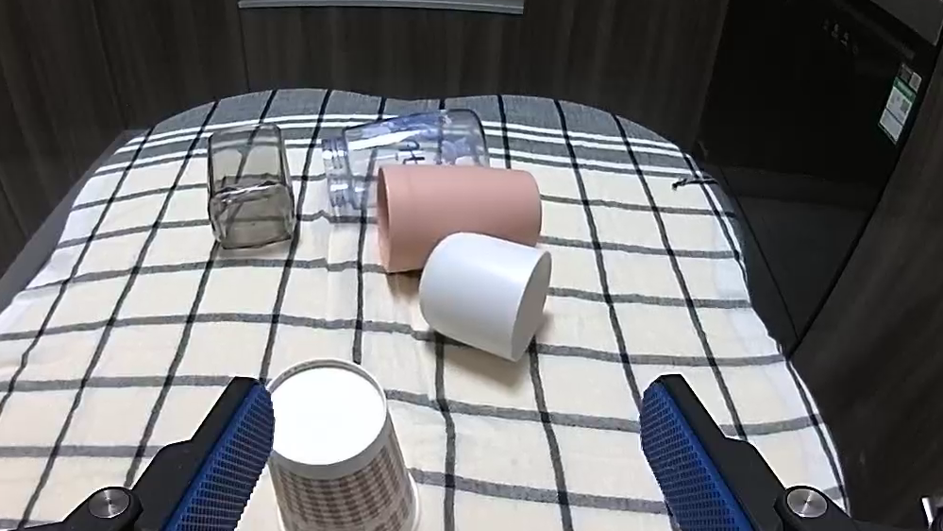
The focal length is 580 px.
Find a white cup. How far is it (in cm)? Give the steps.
Location: (481, 287)
Endpoints: (469, 344), (496, 238)
Span in the image = √((496 - 469)² + (344 - 238)²) = 109 px
Actual span ≈ 6.3 cm
Depth = focal length · actual span / span in the image = 580 · 6.3 / 109 = 33.5 cm
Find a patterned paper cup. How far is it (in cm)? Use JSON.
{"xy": [345, 491], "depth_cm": 20.6}
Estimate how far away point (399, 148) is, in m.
0.42
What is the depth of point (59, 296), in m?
0.36
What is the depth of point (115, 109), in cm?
125.3
